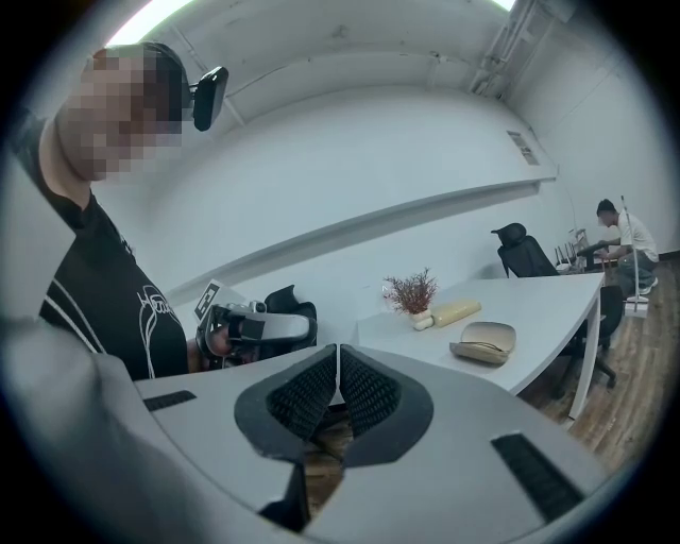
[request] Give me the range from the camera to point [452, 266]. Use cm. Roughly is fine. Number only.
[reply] 114
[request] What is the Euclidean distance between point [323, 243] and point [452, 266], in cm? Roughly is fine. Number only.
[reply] 105
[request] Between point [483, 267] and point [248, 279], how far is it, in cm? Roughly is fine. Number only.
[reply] 203
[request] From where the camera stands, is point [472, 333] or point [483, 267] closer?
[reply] point [472, 333]
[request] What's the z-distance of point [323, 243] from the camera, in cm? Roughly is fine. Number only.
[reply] 123
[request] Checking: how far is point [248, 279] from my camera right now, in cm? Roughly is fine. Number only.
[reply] 127
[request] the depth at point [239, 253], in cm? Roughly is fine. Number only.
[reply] 116
